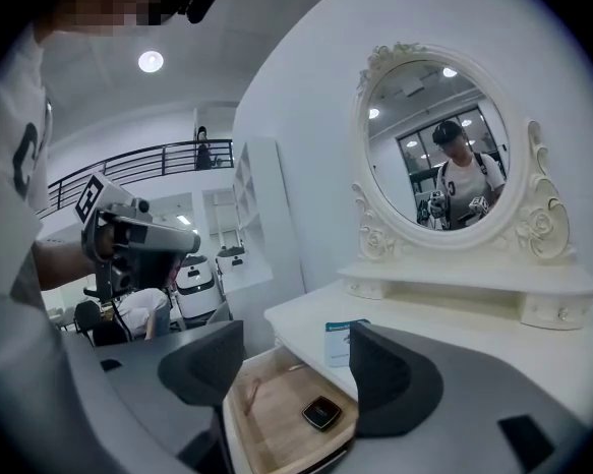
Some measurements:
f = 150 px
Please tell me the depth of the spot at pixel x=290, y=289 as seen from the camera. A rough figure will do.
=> 1.16 m
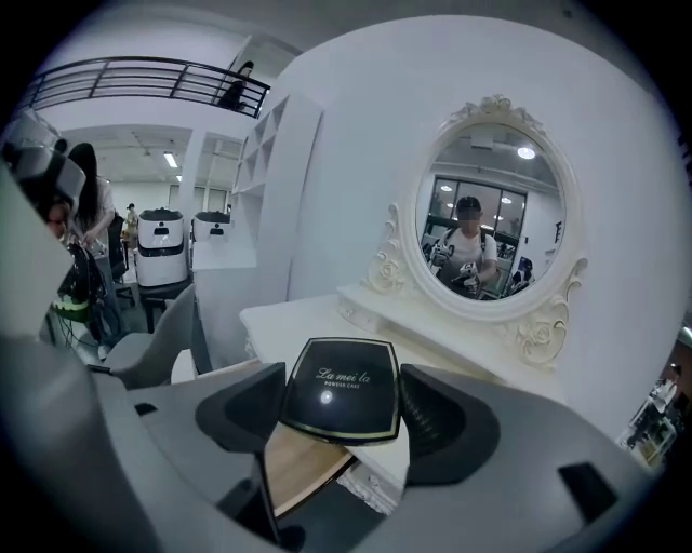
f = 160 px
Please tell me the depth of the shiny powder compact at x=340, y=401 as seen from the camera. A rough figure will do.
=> 0.08 m
